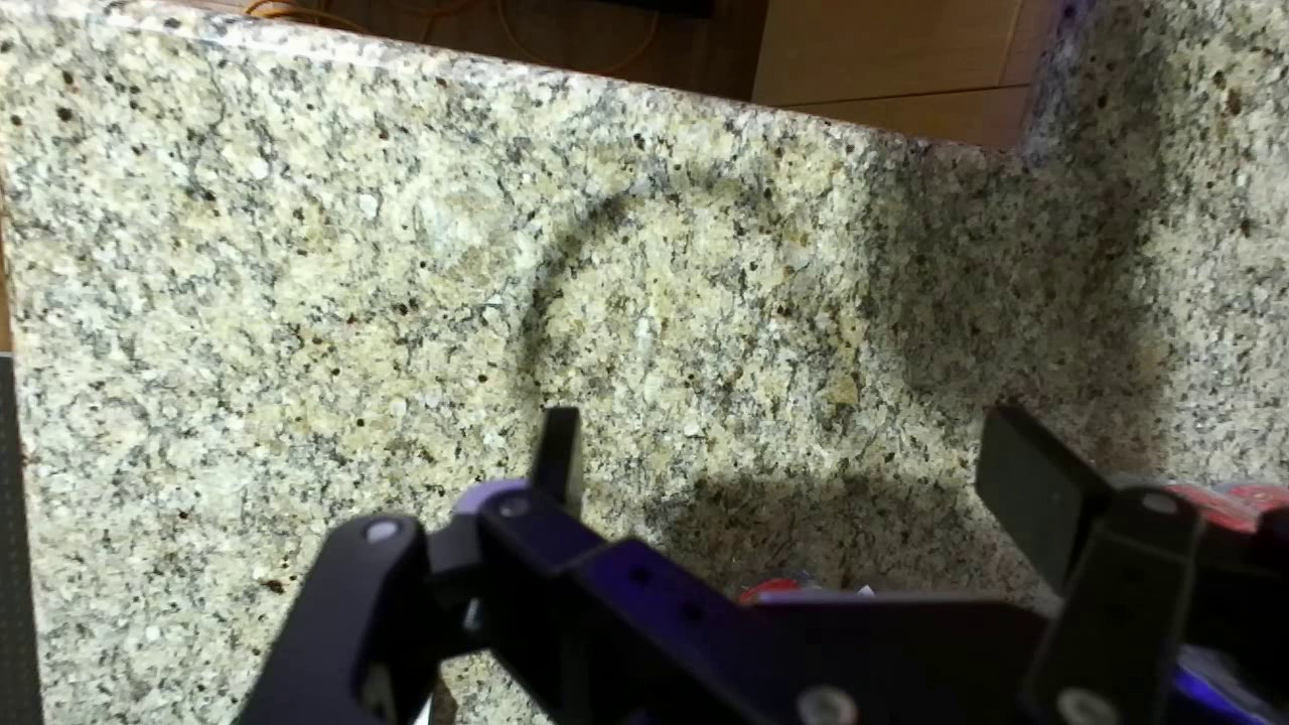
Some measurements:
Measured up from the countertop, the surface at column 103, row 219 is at 0 inches.
